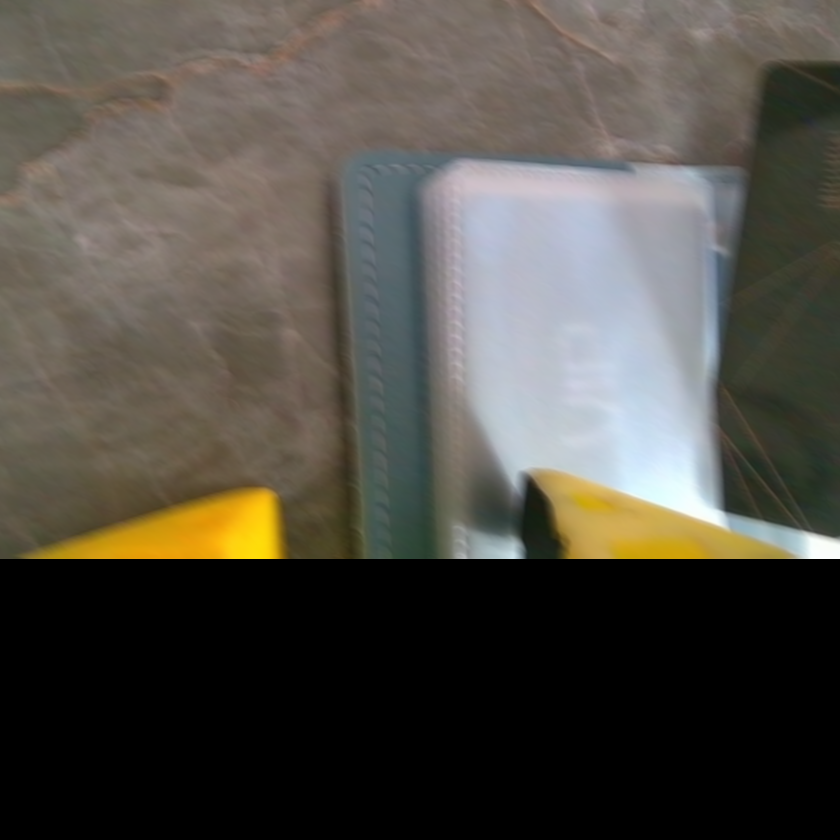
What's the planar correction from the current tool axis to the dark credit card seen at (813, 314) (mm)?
right 73 mm / up 21 mm

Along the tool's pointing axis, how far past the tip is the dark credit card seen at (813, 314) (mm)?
24 mm

